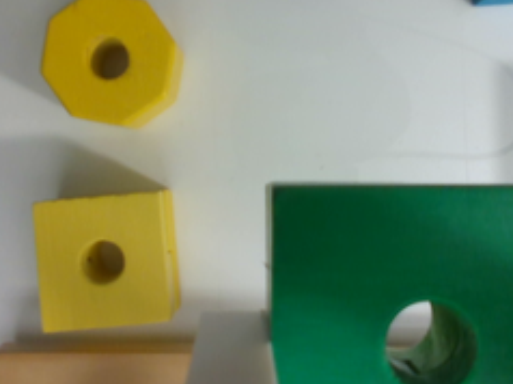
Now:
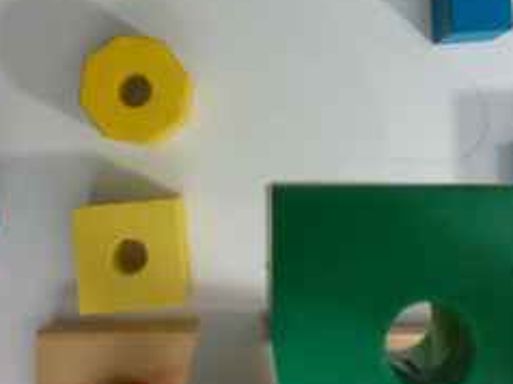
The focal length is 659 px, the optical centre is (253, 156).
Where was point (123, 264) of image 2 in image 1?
[97, 271]
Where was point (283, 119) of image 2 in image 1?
[290, 97]
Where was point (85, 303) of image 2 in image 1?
[49, 318]
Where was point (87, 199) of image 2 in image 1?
[55, 193]
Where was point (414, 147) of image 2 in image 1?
[448, 131]
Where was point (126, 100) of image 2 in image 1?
[99, 72]
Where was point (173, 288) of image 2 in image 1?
[156, 300]
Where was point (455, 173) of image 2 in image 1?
[497, 162]
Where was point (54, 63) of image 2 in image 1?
[17, 30]
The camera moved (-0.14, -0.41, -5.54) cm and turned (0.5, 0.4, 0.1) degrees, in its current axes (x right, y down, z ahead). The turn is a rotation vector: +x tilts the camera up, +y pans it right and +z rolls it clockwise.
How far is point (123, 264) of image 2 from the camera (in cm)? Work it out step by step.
Match in image 1: (97, 271)
Lens distortion: small
With the camera's turn undone = (97, 271) rotated by (-0.5, -0.4, -0.1) degrees = (92, 277)
Shift in x = 92 − 123 = -31 px
Pixels from centre = 92 − 253 = -161 px
Depth = (focal length × move right − pixels from centre × move ahead) / shift = (659 × (-0.14) − (-161) × (-5.54)) / (-31) = (-92.26 − 891.94) / (-31) = -984.2 / (-31) = 31.7 cm
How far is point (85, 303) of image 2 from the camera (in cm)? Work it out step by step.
Match in image 1: (49, 318)
Lens distortion: small
With the camera's turn undone = (49, 318) rotated by (-0.5, -0.4, -0.1) degrees = (44, 325)
Shift in x = 44 − 85 = -41 px
Pixels from centre = 44 − 253 = -209 px
Depth = (focal length × move right − pixels from centre × move ahead) / shift = (659 × (-0.14) − (-209) × (-5.54)) / (-41) = (-92.26 − 1157.86) / (-41) = -1250.12 / (-41) = 30.5 cm
